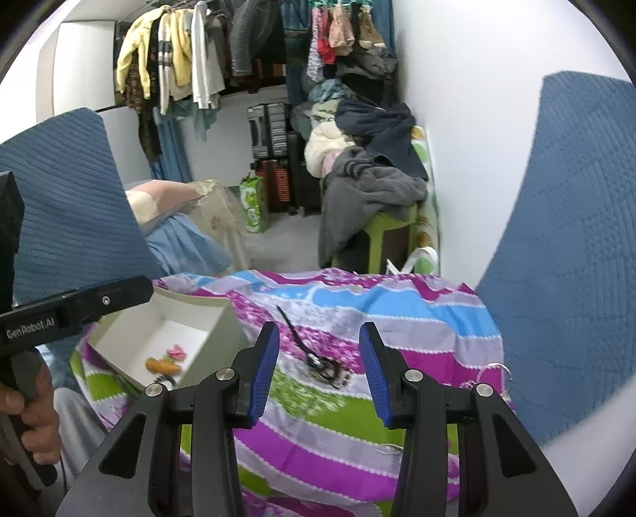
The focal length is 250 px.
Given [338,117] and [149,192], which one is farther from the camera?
[338,117]

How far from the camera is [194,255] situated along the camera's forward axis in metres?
0.672

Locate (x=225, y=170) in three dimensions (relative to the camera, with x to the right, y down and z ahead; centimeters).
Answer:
(-92.4, -98.6, 227.5)

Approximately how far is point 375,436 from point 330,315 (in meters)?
0.219

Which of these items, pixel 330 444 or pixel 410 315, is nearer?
pixel 330 444

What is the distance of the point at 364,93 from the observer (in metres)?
1.210

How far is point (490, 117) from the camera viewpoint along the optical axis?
1.232 ft

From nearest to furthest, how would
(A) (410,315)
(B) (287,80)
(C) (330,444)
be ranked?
(C) (330,444) < (A) (410,315) < (B) (287,80)

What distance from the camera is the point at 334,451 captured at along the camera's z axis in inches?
9.90

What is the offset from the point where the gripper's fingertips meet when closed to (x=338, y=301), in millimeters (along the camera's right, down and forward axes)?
(42, 32, 327)

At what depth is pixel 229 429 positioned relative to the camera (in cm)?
5.5

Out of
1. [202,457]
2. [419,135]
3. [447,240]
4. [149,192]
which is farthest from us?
[419,135]

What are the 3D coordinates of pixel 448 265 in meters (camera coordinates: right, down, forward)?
(0.468, -0.001, 0.769)

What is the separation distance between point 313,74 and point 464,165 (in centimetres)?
89.4

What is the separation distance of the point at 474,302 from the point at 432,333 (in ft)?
0.391

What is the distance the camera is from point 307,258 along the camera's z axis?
1358 mm

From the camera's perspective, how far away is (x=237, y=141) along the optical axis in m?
2.065

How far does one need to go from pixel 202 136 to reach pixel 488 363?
2.046 meters

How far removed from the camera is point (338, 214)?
32.53 inches

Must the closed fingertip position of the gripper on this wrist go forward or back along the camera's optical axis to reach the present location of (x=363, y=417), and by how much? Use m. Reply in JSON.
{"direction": "forward", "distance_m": 0.157}

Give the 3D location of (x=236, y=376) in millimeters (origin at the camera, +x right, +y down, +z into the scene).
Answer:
(-27, 39, 76)

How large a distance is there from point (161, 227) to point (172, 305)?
288mm

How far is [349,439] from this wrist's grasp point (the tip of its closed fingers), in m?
0.242

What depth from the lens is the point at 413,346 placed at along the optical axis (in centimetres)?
37.6

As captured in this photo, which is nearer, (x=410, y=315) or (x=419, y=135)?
(x=410, y=315)

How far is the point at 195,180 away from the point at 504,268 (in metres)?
2.790

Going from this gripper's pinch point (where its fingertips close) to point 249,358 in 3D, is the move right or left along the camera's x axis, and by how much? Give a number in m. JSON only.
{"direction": "left", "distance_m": 0.027}
